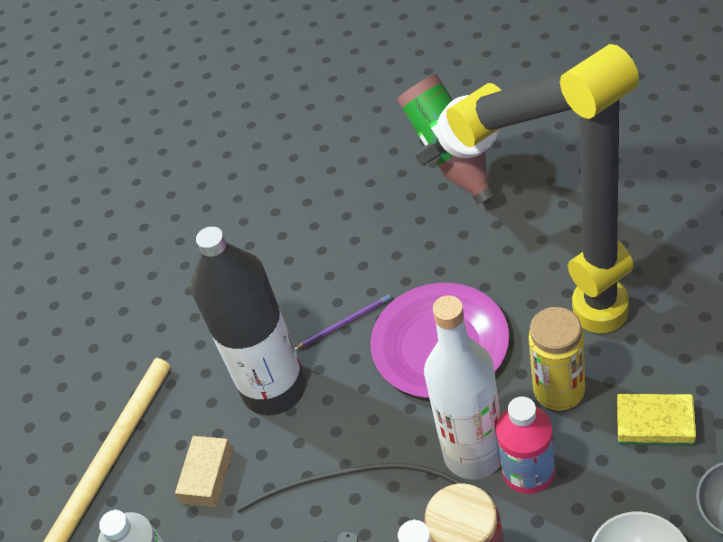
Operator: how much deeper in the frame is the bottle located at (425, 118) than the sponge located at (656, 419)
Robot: 0.21 m.
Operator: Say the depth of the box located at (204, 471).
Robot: 1.39 m.
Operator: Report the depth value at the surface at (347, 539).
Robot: 1.33 m.
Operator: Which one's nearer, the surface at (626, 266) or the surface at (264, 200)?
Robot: The surface at (626, 266).
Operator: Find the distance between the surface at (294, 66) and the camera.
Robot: 1.87 m.
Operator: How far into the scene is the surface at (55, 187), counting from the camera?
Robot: 1.78 m.
